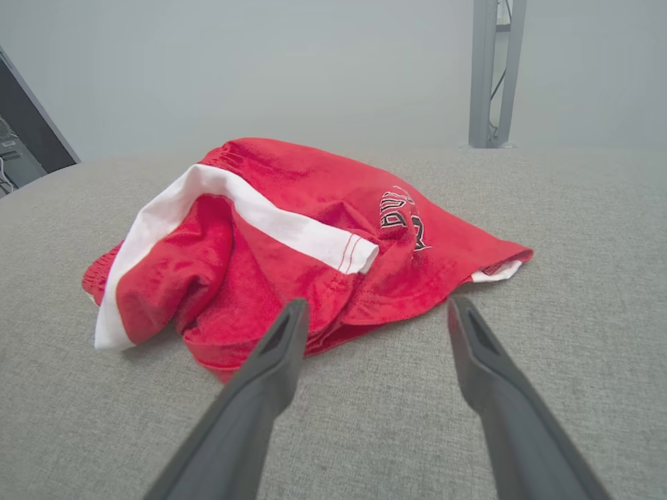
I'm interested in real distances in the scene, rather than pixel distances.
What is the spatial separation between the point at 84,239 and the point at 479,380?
1.203 feet

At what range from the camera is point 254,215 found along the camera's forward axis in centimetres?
19.0

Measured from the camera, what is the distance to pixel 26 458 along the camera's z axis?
7.31 inches

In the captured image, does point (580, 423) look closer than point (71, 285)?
Yes

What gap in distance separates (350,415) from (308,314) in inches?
3.12

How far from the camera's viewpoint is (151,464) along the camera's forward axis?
0.548 feet

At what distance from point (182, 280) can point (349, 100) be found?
21.73 inches

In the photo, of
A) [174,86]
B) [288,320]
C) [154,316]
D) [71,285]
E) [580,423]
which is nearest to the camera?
[288,320]

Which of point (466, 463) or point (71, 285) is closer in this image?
point (466, 463)

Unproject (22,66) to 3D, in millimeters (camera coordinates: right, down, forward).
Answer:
(-702, -414, 816)

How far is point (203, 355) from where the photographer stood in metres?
0.177

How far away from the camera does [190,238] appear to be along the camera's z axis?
20.3cm

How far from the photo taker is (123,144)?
888 millimetres

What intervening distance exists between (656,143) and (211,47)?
79.9 cm

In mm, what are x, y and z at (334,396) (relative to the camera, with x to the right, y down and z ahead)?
(0, 70, 166)

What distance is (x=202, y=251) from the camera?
0.199 m

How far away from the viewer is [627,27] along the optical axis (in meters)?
0.428

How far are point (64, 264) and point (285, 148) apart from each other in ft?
0.682

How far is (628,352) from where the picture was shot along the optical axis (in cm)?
14.7

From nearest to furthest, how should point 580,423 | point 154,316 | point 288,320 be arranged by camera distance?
point 288,320 < point 580,423 < point 154,316

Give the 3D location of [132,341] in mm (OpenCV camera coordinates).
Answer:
(-107, 49, 195)

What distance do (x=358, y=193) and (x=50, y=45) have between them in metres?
0.882

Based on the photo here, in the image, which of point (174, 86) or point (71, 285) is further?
point (174, 86)
